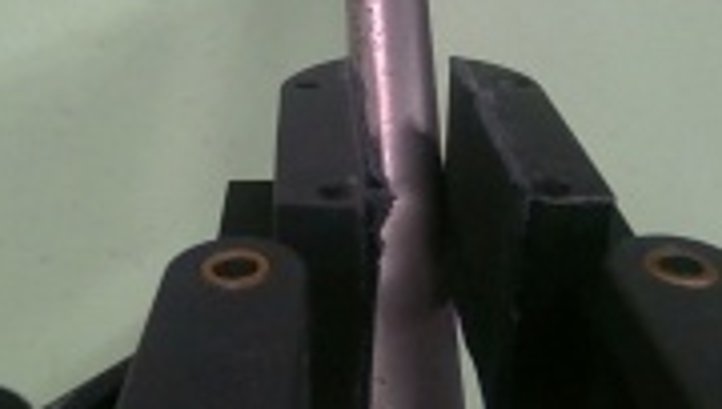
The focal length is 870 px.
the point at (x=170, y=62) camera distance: 5.5 inches
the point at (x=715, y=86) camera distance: 7.8 inches
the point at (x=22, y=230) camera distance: 4.9 inches
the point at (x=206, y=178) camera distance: 5.4 inches
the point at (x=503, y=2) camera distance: 7.0 inches
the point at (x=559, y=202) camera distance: 3.1 inches
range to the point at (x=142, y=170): 5.3 inches
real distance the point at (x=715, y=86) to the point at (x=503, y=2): 2.2 inches
